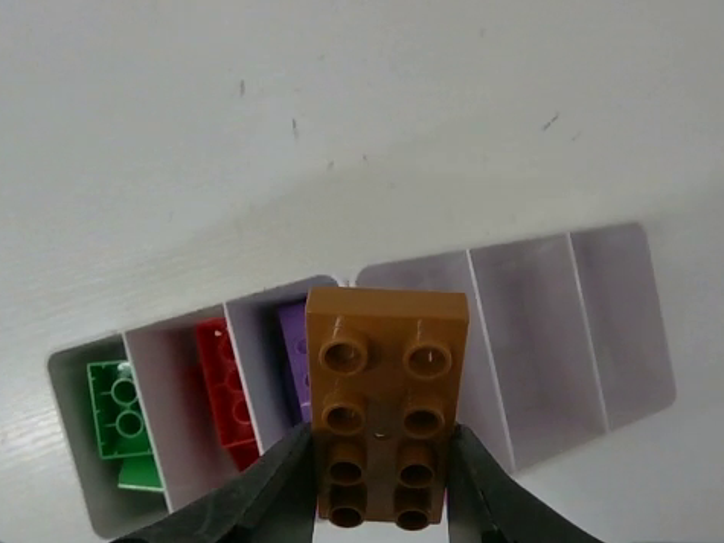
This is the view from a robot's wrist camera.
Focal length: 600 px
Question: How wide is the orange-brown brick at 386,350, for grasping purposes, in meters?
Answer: 0.031

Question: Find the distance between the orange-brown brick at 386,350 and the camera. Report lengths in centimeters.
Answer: 12.3

